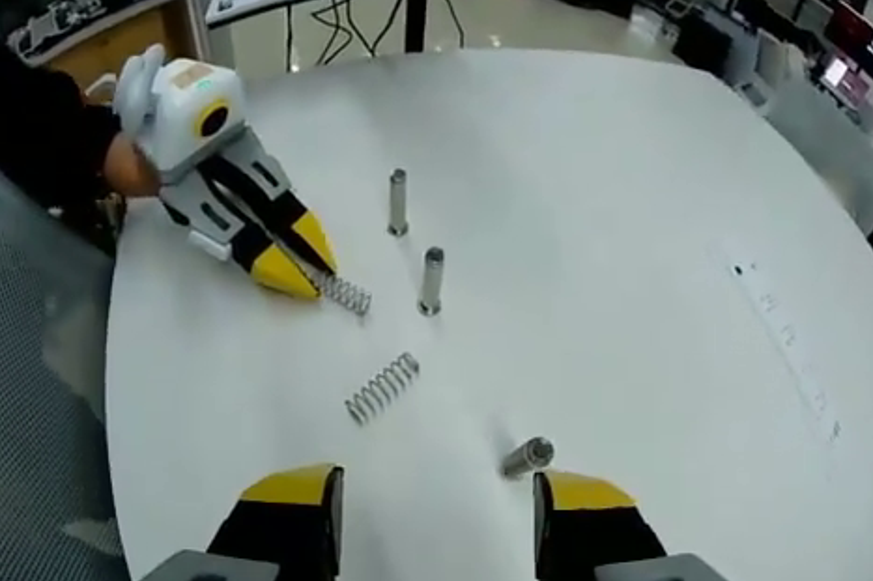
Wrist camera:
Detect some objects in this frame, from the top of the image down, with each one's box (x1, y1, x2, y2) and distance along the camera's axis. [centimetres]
metal pin: [387, 168, 408, 237]; 26.4 cm
metal pin: [419, 247, 443, 316]; 25.4 cm
metal pin: [501, 437, 555, 478]; 17.4 cm

